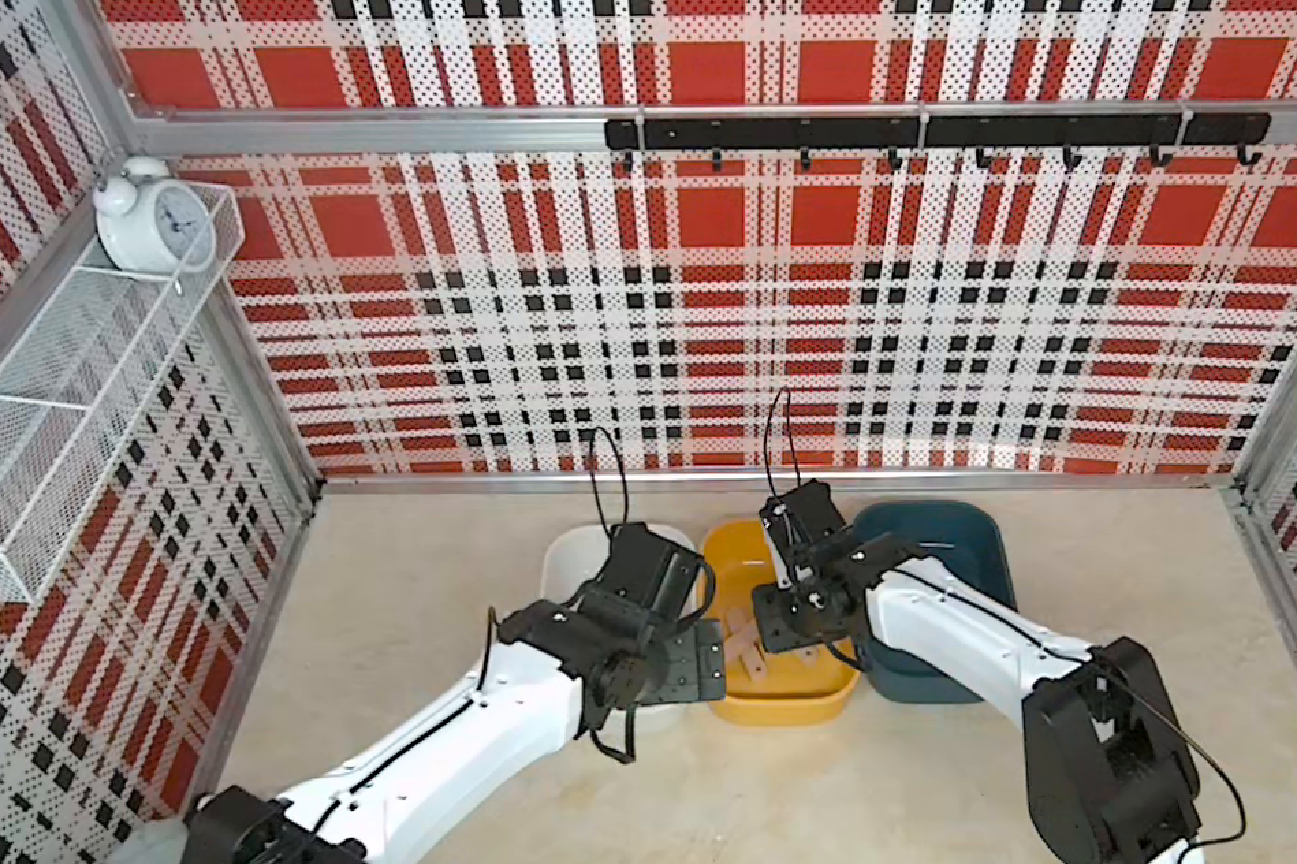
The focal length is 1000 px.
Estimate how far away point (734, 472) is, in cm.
129.7
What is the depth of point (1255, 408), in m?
1.21
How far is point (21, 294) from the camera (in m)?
0.78
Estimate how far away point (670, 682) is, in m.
0.80
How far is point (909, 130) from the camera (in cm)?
90.9
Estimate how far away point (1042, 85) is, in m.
0.91
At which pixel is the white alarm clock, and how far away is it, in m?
(148, 222), 0.810 m
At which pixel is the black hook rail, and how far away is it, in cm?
(893, 133), 90.6 cm
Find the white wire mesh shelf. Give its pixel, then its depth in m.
(6, 479), 0.718 m
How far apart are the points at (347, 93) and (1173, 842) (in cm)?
91.5
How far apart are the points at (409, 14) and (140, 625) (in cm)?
60.7
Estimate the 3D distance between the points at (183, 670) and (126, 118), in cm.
52.2
